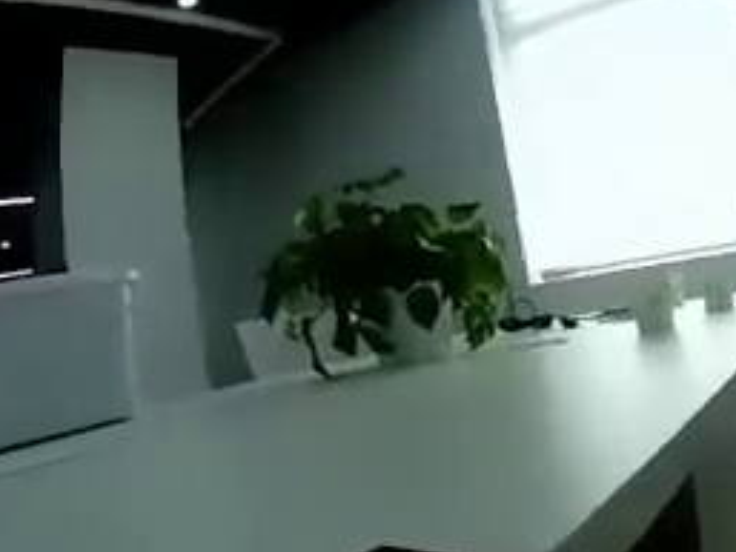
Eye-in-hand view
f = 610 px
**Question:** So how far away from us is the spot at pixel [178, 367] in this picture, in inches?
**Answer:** Around 121.3 in.

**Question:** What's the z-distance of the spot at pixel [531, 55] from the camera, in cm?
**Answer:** Around 252.2 cm.

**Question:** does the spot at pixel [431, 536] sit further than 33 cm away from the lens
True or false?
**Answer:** False.

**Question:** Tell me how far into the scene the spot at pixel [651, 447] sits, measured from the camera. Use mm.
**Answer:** Around 212 mm.

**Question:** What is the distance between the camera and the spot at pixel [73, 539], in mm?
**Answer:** Around 252 mm.

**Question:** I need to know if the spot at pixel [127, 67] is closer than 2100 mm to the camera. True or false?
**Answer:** False.

